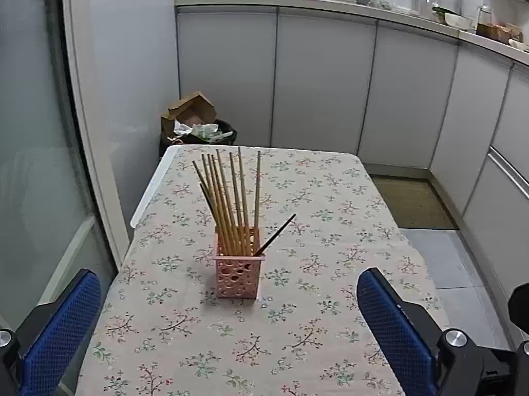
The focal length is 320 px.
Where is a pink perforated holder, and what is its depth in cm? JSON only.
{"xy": [237, 276], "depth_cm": 48.2}
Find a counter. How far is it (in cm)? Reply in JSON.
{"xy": [333, 3], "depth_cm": 101.2}
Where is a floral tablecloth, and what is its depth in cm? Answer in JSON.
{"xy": [333, 209], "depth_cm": 72.0}
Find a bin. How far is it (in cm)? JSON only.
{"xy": [200, 132], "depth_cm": 105.2}
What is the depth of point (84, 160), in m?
0.435
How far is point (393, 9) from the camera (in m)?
1.301
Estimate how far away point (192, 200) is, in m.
0.736
